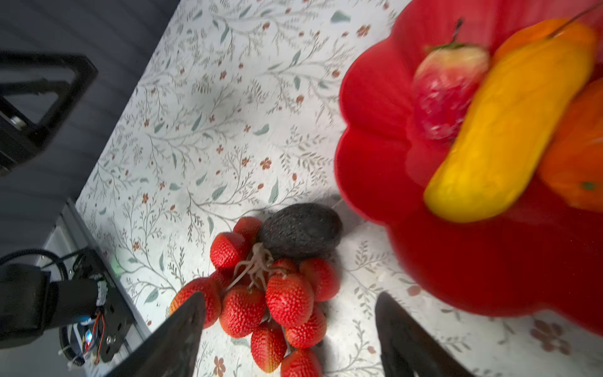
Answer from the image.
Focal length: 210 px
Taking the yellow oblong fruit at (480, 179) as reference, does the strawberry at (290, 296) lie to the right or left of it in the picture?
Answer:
left
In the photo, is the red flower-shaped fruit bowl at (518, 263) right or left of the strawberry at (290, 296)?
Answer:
right
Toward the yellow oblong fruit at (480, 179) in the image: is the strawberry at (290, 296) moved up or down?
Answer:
up
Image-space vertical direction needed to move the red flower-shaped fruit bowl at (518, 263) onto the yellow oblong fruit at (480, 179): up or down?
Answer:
up
